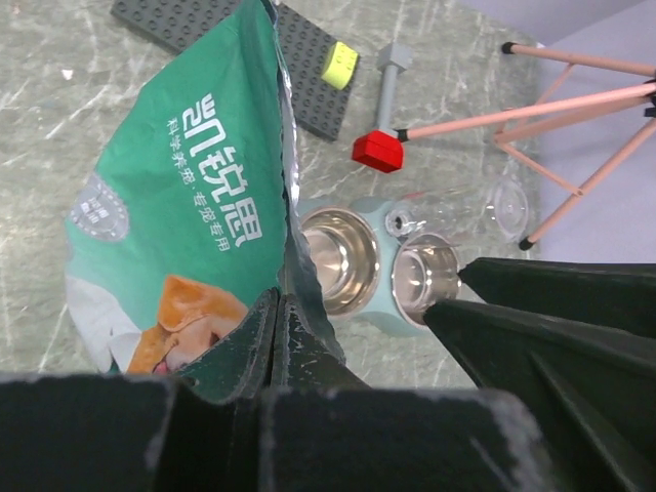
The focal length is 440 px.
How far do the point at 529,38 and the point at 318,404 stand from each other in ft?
3.238

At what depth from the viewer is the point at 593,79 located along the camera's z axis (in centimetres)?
82.3

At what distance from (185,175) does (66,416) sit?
0.473ft

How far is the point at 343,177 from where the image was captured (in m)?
0.599

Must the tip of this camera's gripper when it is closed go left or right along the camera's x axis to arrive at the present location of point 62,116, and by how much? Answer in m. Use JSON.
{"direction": "left", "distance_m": 0.244}

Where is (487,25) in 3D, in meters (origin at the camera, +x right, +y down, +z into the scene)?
(0.277, -0.386, 0.789)

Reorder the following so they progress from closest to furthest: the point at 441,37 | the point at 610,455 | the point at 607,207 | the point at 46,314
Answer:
the point at 610,455
the point at 46,314
the point at 441,37
the point at 607,207

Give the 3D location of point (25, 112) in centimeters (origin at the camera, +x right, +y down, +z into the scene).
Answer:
(-28.6, -12.7, 39.7)

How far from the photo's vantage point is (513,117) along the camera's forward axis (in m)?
0.582

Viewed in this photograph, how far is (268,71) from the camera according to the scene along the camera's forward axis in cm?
13.8

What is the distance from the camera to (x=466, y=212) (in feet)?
2.321

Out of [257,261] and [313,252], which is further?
[313,252]

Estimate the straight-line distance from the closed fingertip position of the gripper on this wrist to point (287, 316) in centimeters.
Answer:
3.2

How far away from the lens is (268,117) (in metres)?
0.144

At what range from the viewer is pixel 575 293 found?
0.165m

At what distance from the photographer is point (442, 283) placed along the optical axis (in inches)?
25.29

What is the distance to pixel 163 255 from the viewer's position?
18.7 cm

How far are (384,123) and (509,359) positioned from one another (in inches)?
20.20

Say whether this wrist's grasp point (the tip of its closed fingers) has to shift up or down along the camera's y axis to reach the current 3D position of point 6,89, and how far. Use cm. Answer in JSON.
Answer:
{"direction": "up", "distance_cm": 16.4}

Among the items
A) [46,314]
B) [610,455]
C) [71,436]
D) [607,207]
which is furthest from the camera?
[607,207]

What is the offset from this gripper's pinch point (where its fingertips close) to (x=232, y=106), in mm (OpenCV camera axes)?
(-17, -67, 2)

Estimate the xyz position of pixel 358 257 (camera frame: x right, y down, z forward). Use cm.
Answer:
(3.7, 1.5, 56.1)

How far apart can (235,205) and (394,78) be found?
0.531 metres

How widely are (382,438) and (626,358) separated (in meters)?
0.114

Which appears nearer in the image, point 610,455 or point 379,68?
point 610,455

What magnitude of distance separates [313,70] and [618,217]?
22.68 inches

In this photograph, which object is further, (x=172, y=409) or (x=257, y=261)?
(x=257, y=261)
